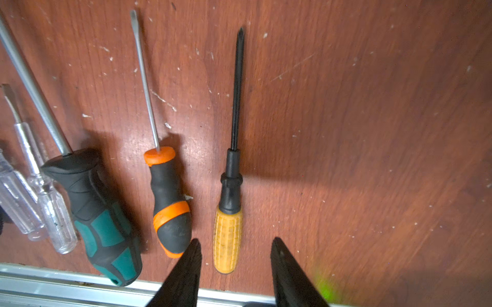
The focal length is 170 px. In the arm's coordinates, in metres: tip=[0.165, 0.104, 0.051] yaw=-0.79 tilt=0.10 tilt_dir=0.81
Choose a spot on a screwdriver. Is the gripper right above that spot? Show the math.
Screwdriver: at (171, 208)
Going straight down, the gripper lands at: (240, 209)
Error right in the picture ≈ -0.047 m
Error up in the picture ≈ 0.005 m
Picture right, in the arm's axes = (cos(yaw), sin(yaw)) = (cos(-0.79), sin(-0.79)) = (0.704, -0.710)
Picture up, in the arm's axes = (-sin(yaw), cos(yaw)) = (0.710, 0.704)
Move = error right · picture right + error up · picture up = -0.047 · (0.704, -0.710) + 0.005 · (0.710, 0.704) = (-0.030, 0.037) m
Goal = tip + move = (0.165, 0.104) + (-0.030, 0.037) = (0.135, 0.141) m
Distance to move = √((-0.030)² + 0.037²) = 0.048 m
Lined up (within 0.02 m)? 0.048 ≥ 0.02, so no
